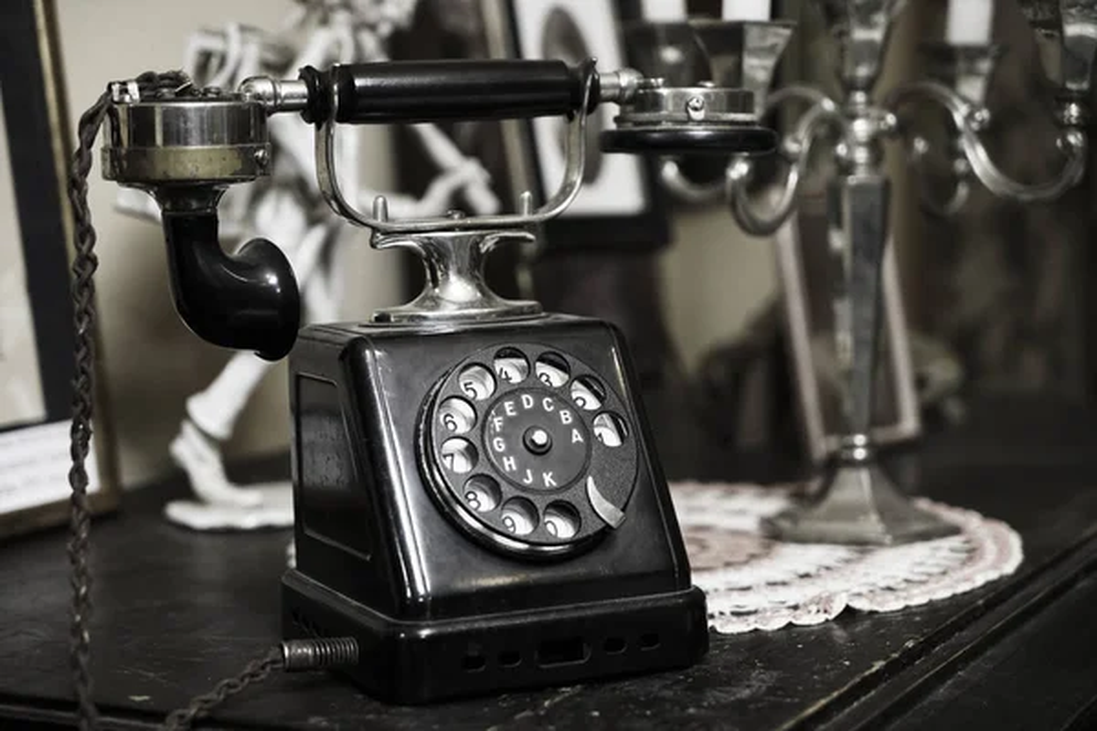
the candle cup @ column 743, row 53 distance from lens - 142.0 centimeters.
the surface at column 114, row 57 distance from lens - 167.6 centimeters.
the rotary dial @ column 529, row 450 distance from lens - 119.9 centimeters.
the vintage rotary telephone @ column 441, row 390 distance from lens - 119.4 centimeters.
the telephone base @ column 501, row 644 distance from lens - 116.3 centimeters.
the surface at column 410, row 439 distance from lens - 118.3 centimeters.
